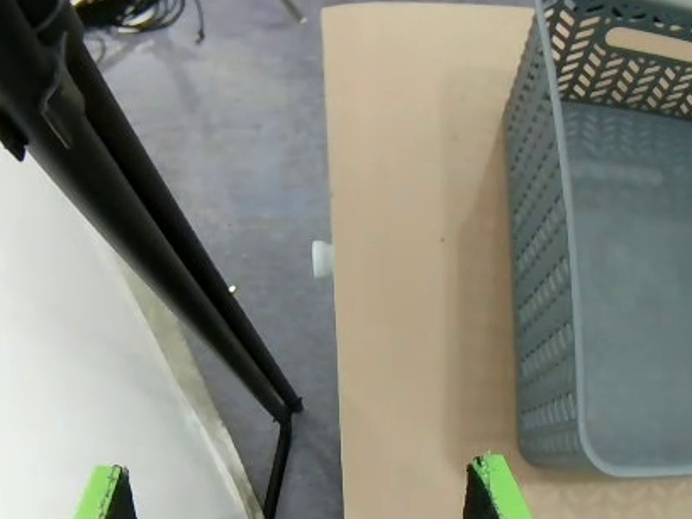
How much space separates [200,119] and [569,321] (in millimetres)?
1341

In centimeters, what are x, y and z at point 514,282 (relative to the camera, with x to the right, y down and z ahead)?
(11.4, 1.5, 40.4)

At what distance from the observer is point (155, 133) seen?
4.833ft

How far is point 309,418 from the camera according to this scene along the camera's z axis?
1.249 metres

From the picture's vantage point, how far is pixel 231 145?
57.36 inches

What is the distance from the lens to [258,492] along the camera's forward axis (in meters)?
1.202

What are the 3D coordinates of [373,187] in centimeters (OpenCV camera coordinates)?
(2.0, -5.2, 43.8)

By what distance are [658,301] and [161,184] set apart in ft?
1.141

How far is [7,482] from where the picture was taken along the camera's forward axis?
41.1 cm

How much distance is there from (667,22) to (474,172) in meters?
0.183

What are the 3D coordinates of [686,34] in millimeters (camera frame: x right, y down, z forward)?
(244, -165, 377)

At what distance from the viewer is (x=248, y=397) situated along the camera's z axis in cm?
128.1

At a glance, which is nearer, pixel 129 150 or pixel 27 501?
pixel 129 150

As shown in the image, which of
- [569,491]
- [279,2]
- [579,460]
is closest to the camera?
[579,460]

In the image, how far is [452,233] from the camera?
0.427 m

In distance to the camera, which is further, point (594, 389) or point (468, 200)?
point (468, 200)

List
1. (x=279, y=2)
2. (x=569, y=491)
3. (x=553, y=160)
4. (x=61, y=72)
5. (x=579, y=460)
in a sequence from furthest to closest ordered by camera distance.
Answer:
1. (x=279, y=2)
2. (x=569, y=491)
3. (x=553, y=160)
4. (x=579, y=460)
5. (x=61, y=72)

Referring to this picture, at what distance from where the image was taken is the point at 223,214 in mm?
1392

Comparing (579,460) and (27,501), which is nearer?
(579,460)

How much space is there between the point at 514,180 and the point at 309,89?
3.847ft

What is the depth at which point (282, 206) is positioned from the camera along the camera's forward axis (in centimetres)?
139.9

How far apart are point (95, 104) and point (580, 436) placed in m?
0.257

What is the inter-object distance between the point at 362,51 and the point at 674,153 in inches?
10.61
